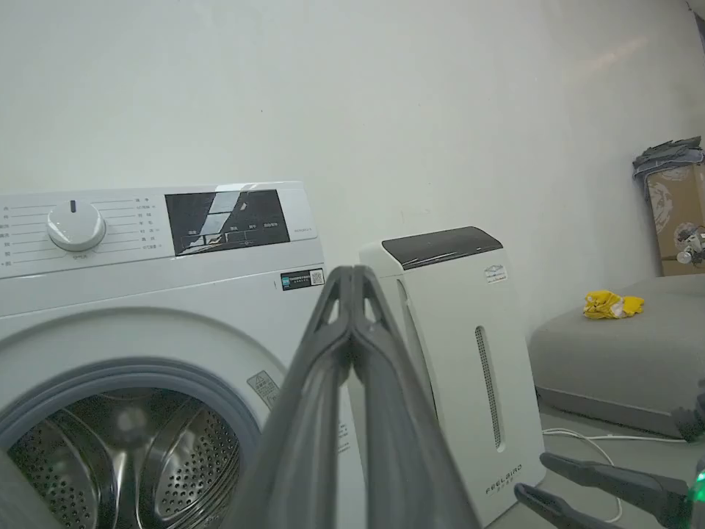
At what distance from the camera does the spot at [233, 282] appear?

0.47m

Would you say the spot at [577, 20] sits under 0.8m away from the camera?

no

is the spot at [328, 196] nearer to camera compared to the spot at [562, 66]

yes

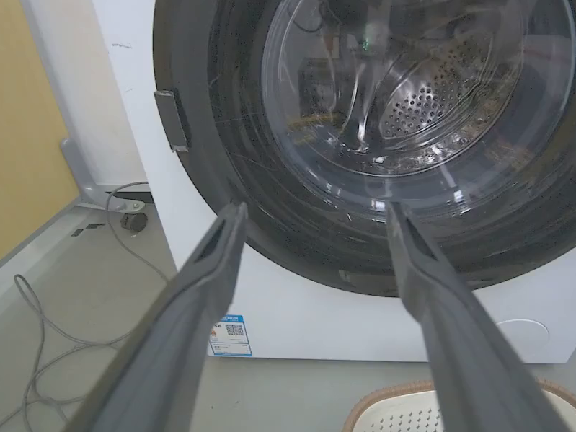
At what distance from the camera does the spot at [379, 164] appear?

0.42m

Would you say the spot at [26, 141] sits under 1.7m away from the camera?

yes

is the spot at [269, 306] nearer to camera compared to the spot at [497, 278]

no

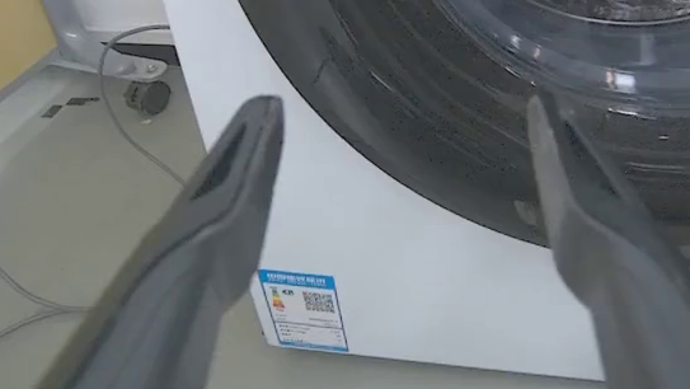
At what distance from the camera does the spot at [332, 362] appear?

0.65m

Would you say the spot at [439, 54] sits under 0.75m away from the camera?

yes

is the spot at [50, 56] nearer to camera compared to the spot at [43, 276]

no

